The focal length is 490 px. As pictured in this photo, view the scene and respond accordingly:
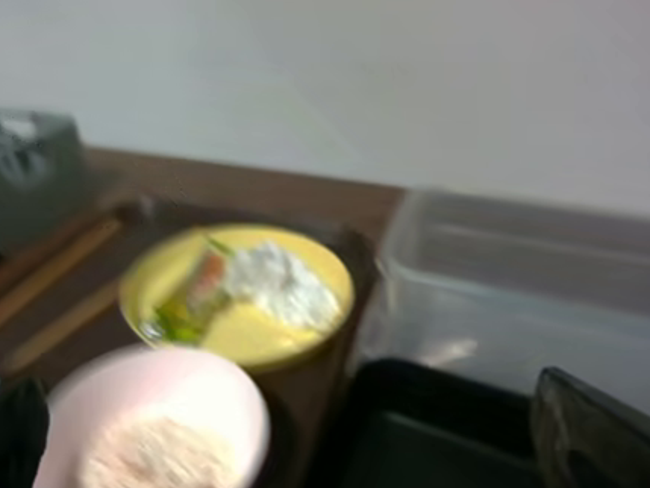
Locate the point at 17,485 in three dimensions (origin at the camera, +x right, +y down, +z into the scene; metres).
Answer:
(-0.054, 0.043, 0.082)

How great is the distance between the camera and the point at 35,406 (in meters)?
0.09

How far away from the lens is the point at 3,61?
0.73m

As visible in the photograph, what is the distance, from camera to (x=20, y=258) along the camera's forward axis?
45.7 centimetres

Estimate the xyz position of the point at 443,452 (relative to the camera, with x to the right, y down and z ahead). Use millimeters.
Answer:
(68, 122, 297)

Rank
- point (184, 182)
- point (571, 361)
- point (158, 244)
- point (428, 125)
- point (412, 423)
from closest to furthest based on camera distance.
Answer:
point (412, 423) < point (571, 361) < point (158, 244) < point (428, 125) < point (184, 182)

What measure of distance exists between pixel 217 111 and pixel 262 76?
0.09m

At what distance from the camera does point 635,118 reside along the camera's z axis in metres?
0.52

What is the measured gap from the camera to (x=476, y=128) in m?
0.57

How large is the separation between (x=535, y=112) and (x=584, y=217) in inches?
8.67

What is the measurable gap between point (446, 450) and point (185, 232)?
0.33 meters

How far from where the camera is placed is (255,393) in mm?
270

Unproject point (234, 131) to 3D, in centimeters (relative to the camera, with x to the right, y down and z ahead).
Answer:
(-12.6, -15.5, 66.4)

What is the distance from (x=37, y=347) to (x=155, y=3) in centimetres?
46.9

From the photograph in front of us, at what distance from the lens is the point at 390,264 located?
0.995ft

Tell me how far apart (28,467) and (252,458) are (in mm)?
184

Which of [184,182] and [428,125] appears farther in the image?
[184,182]

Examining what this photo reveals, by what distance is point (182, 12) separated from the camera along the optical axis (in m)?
0.61

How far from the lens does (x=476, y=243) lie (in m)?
0.39

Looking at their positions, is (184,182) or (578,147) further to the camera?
(184,182)

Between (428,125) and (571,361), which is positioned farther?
(428,125)

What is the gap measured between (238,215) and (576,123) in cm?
37.0

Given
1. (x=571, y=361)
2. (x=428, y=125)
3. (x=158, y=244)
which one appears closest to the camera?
(x=571, y=361)
